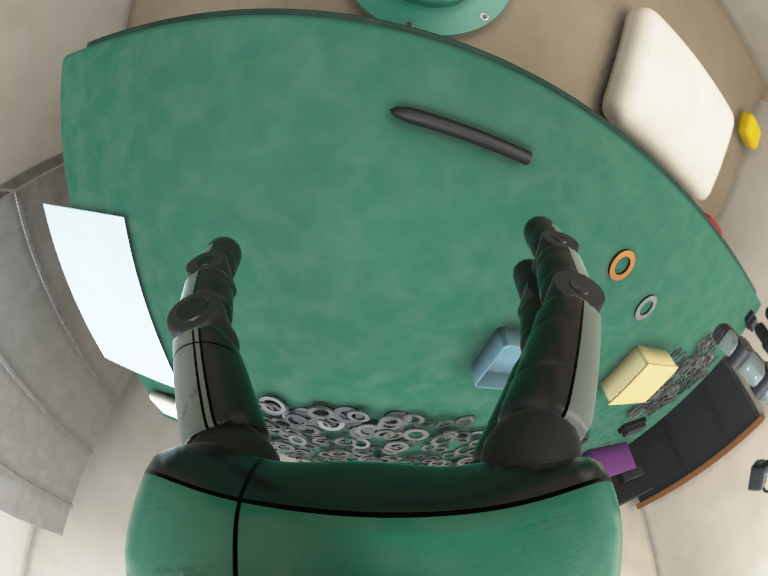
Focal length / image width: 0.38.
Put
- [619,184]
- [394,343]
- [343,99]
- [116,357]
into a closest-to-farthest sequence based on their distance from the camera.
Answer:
[343,99], [619,184], [394,343], [116,357]

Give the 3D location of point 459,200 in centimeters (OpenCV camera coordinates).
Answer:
(7.8, -9.1, 28.5)

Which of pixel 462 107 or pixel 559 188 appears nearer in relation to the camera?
pixel 462 107

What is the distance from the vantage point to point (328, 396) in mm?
502

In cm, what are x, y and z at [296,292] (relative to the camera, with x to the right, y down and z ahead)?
(-11.2, 0.6, 35.9)

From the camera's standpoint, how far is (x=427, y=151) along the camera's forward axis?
256 millimetres

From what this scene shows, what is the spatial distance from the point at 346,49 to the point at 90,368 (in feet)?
3.876

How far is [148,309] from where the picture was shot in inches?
15.25

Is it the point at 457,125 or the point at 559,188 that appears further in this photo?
the point at 559,188

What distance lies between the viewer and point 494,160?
0.257 metres

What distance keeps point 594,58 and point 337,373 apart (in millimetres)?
1326

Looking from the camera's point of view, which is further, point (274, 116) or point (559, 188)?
point (559, 188)

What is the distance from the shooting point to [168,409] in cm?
54.7

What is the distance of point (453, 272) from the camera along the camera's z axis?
0.338 metres

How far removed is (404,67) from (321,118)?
0.298ft

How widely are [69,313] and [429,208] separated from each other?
105.9 cm

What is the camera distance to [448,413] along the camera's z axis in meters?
0.538

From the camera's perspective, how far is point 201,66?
0.191m

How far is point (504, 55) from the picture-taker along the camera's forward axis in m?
0.692

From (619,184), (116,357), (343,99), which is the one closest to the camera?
(343,99)

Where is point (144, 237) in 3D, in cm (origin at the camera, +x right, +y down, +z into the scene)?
(-33.7, -7.1, 30.6)

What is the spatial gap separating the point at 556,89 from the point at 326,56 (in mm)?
258

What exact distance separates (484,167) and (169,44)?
14.47 inches
